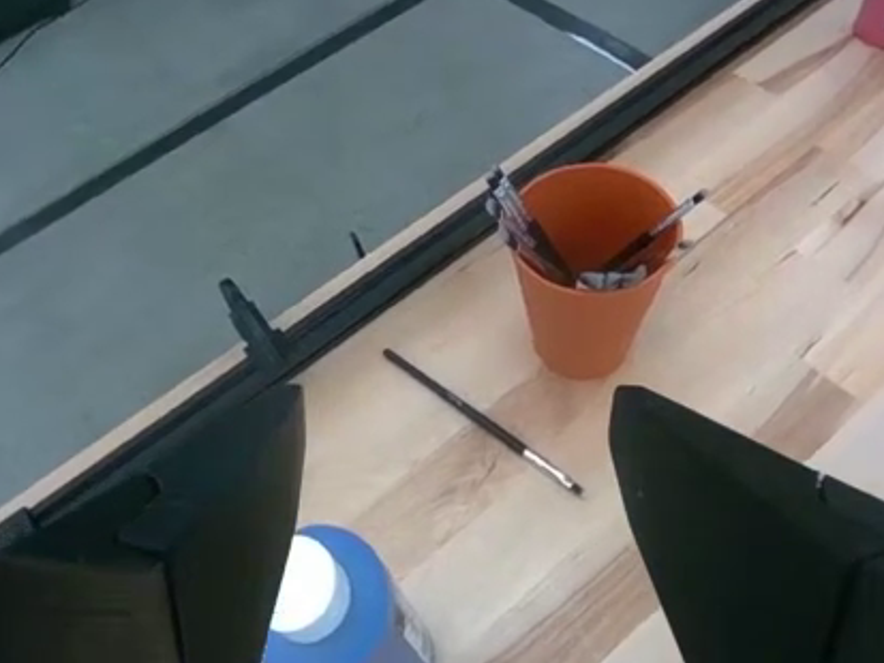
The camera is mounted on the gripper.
The gap from the gripper tips to the blue bottle located at (345, 623) is around 5 inches.
The gap from the gripper tips to the orange plastic cup located at (598, 204) is around 11 inches.
Using the gripper's own axes, the move from the fingertips to the white cap located at (315, 589) is 1 inch to the left, 4 inches down and 2 inches forward.
